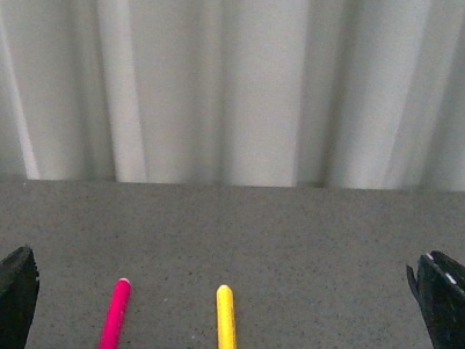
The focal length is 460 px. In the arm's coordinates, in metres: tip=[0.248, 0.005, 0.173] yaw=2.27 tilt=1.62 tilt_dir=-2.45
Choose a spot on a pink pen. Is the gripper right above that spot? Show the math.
Pink pen: pixel (115, 319)
Going straight down, the gripper lands: below the image
Offset right in the image ≈ -0.077 m
Offset up in the image ≈ 0.237 m
Image right, in the arm's axes = (cos(yaw), sin(yaw)) = (cos(2.27), sin(2.27)) = (-0.644, 0.765)
Image up, in the arm's axes = (-sin(yaw), cos(yaw)) = (-0.765, -0.644)
Move = offset right × image right + offset up × image up = -0.077 × (-0.644, 0.765) + 0.237 × (-0.765, -0.644) = (-0.132, -0.212) m
New position = tip + move = (0.248, 0.005) + (-0.132, -0.212) = (0.116, -0.207) m
Distance to move = √((-0.132)² + (-0.212)²) = 0.250 m
Lined up (within 0.02 m)? 0.250 ≥ 0.02, so no
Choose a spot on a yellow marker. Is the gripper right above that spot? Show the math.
Yellow marker: pixel (225, 307)
Going straight down, the gripper lands: below the image
Offset right in the image ≈ 0.027 m
Offset up in the image ≈ 0.248 m
Image right, in the arm's axes = (cos(yaw), sin(yaw)) = (cos(2.27), sin(2.27)) = (-0.644, 0.765)
Image up, in the arm's axes = (-sin(yaw), cos(yaw)) = (-0.765, -0.644)
Move = offset right × image right + offset up × image up = 0.027 × (-0.644, 0.765) + 0.248 × (-0.765, -0.644) = (-0.207, -0.139) m
New position = tip + move = (0.248, 0.005) + (-0.207, -0.139) = (0.041, -0.134) m
Distance to move = √((-0.207)² + (-0.139)²) = 0.249 m
Lined up (within 0.02 m)? 0.249 ≥ 0.02, so no
